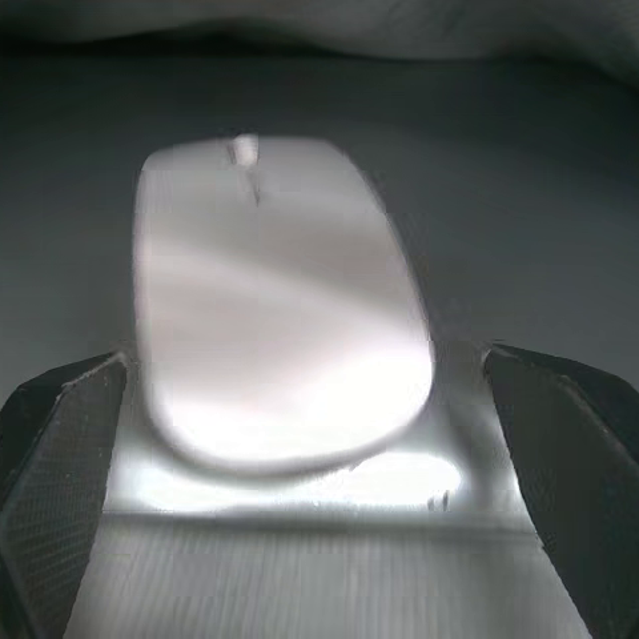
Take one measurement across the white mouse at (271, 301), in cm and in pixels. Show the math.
Real span: about 5.4 cm
Edges: (136, 321), (413, 281)
Span in pixels = sqrt((413 - 136)^2 + (321 - 281)^2) = 280 px
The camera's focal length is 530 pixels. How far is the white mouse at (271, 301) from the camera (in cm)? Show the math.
Depth = focal length * real span / span in pixels = 530 * 5.4 / 280 = 10.2 cm
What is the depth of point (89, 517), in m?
0.081
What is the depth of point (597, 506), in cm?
6.8
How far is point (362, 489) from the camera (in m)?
0.100
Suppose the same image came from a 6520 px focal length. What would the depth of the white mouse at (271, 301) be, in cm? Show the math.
Depth = focal length * real span / span in pixels = 6520 * 5.4 / 280 = 125.7 cm
